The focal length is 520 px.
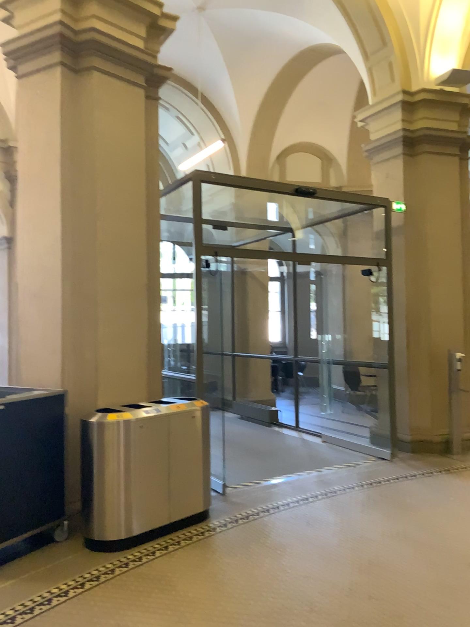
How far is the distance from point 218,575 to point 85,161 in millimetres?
3444

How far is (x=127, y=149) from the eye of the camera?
4.84m

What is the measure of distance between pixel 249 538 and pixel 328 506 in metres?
1.00

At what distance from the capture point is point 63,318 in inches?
175

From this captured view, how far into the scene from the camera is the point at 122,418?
157 inches

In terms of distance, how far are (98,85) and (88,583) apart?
4.04m

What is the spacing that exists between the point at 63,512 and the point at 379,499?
285 cm

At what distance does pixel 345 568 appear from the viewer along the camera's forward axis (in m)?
3.53

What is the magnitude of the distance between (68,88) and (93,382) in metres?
2.58

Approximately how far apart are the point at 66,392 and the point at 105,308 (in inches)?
31.0

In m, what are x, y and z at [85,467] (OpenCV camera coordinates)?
(-1.26, 1.37, 4.45)

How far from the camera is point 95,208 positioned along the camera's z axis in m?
4.57

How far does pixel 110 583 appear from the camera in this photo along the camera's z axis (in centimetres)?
341

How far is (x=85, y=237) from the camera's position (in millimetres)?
4500

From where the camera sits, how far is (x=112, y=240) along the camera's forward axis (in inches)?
185

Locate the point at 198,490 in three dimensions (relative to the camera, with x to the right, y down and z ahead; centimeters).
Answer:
(-31, 160, 456)

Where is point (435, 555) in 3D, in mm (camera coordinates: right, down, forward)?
(1444, 1784, 3736)

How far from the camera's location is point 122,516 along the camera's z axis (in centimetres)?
396
